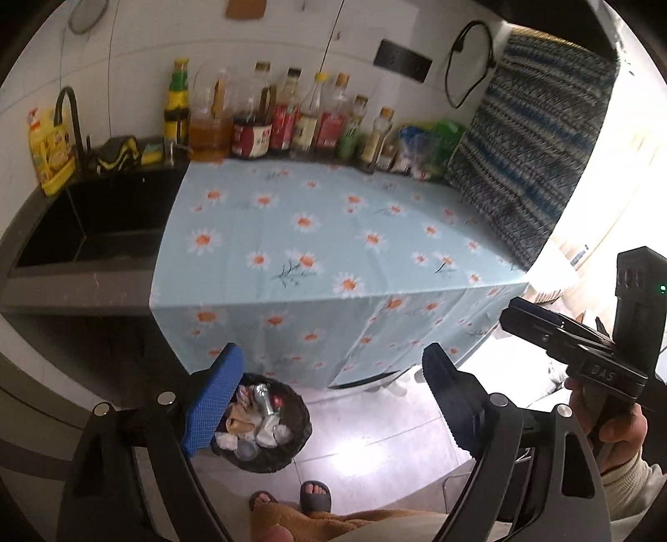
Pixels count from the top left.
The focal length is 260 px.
Which one's further back, point (487, 151) or point (219, 178)? Reply in plain English.
Point (487, 151) is farther.

What's the 3D distance the daisy-print cloth at (324, 234) to the black-lined trash bin at (287, 450)? Give it in centimeters. Reply in plain English.
approx 51.1cm

Guess how far the black-lined trash bin at (287, 450) is from the lens. Give it in centimeters. Reply in plain English.
That's 51.7cm.

the depth at the daisy-print cloth at (324, 234)? Give it in centimeters. Reply in plain English.
Approximately 46.3cm.

From the camera, how far is point (377, 402)? Give it in centimeters. Reply in plain English.
It's 115.0cm away.

Tell me whether point (299, 498) is closer to the camera than point (201, 79). Reply YES or NO.
NO.

